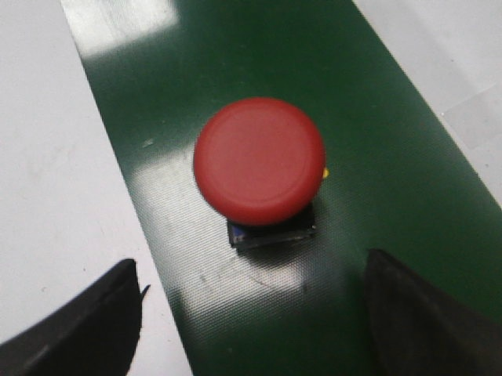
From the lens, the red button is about 8.8cm away.
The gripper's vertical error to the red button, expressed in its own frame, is 4.5cm up.
